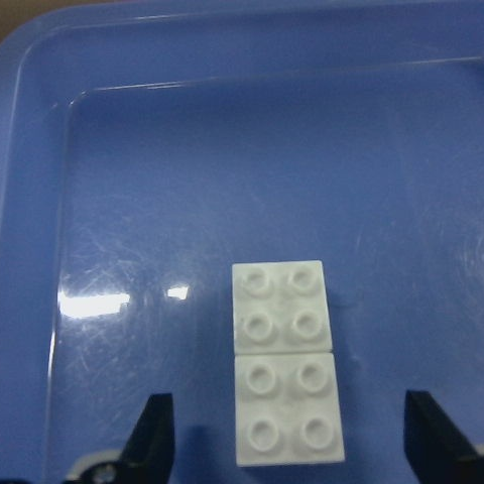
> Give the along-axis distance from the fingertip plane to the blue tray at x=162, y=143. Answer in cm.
Looking down the gripper's axis, the fingertips are behind the blue tray at x=162, y=143 by 6.5 cm.
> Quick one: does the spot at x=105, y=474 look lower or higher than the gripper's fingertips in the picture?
In the picture, the spot at x=105, y=474 appears lower than the gripper's fingertips.
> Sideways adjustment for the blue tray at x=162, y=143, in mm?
The TCP must translate sideways to align with the blue tray at x=162, y=143, by 53 mm left.
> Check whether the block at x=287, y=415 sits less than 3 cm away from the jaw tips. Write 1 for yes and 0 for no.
1
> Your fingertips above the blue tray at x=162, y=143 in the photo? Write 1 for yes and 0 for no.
0.
